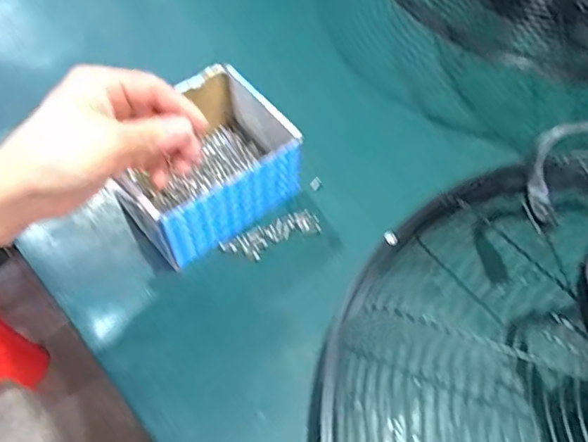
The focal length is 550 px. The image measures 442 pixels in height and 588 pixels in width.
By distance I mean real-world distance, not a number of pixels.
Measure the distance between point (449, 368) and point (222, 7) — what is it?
1.795ft

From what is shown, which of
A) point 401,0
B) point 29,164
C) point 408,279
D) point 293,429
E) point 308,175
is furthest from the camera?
point 308,175

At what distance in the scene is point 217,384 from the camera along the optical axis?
0.392 metres

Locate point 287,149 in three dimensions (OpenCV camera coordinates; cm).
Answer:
(-0.5, -5.4, 41.9)

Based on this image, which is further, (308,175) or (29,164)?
(308,175)

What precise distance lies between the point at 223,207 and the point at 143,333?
11.2 centimetres

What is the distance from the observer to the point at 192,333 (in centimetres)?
41.5

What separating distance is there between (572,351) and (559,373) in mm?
19

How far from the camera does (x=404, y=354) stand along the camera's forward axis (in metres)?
0.407

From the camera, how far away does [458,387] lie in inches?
15.56

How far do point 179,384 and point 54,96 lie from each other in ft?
0.688

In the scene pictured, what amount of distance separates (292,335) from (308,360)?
0.022 m

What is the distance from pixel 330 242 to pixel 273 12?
1.293 feet

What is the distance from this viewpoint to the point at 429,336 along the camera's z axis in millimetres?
413

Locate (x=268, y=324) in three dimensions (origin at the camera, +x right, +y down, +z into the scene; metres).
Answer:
(-0.019, 0.078, 0.418)

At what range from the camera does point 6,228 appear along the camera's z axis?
338 mm

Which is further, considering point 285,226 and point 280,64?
point 280,64

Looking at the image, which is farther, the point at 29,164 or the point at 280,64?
the point at 280,64

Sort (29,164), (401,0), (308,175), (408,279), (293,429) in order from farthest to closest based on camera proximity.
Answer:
1. (308,175)
2. (401,0)
3. (408,279)
4. (293,429)
5. (29,164)

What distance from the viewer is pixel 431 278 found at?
428mm

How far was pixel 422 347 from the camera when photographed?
410mm

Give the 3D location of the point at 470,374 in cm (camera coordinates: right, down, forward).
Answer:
(12.8, 11.0, 39.9)

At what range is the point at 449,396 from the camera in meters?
0.393
